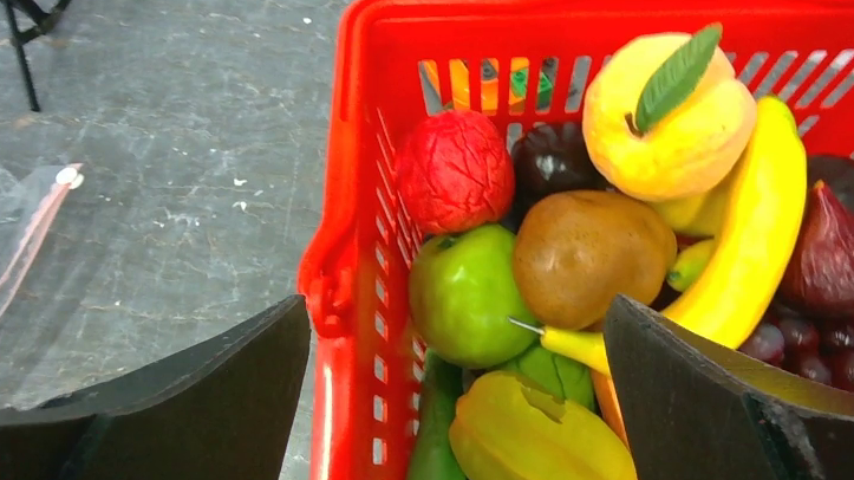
Operator: Which direction and how far sideways to align the fingertips with the green apple located at (465, 298)? Answer in a sentence.
Robot: For the fingers to line up with the green apple located at (465, 298), the hand should shift 4 mm to the right.
Operator: remaining end effector advance to the green apple located at (465, 298)? Answer in a sentence.
Robot: Along where the gripper points, the separation between its tips and the green apple located at (465, 298) is 61 mm.
